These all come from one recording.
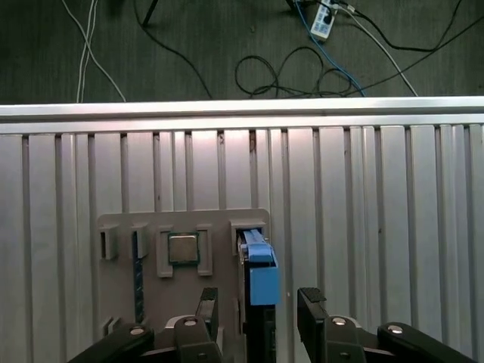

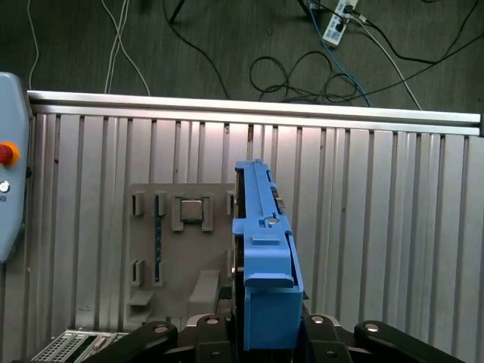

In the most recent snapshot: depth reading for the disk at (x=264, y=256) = 107 mm
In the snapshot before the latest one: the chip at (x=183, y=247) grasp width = 34 mm
